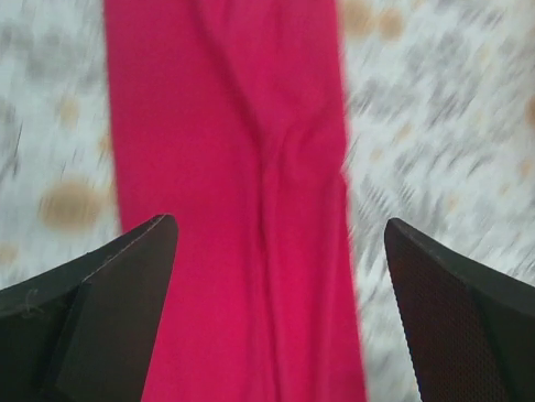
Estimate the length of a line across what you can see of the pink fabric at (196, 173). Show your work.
Physical size ≈ 18.6 cm
Endpoints: (118, 179), (341, 162)
Apparent size = √((341 - 118)² + (179 - 162)²) = 224 px
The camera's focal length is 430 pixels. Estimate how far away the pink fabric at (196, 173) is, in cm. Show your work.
Depth = focal length × physical size / apparent size = 430 × 18.6 / 224 = 35.7 cm
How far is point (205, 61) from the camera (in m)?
0.332
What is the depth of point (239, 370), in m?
0.358
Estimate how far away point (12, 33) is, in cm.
28.3
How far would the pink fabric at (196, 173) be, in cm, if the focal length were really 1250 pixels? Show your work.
Depth = focal length × physical size / apparent size = 1250 × 18.6 / 224 = 103.8 cm
